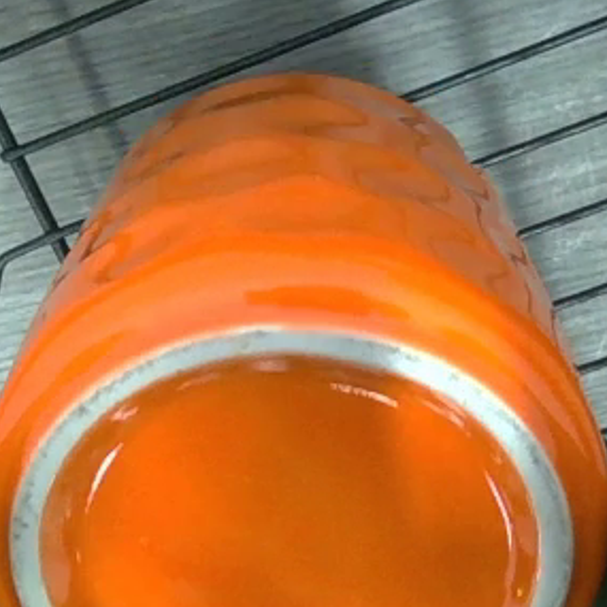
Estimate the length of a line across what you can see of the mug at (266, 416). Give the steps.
Actual size ≈ 7.7 cm
Edges: (45, 298), (597, 593)
Size in the image = √((597 - 45)² + (593 - 298)²) = 626 px
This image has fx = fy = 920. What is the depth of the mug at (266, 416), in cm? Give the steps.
Depth = focal length · actual size / size in the image = 920 · 7.7 / 626 = 11.3 cm
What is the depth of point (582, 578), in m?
0.11
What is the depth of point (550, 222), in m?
0.20
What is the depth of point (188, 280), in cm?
10.0
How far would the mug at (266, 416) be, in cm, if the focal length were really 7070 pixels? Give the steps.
Depth = focal length · actual size / size in the image = 7070 · 7.7 / 626 = 87.0 cm
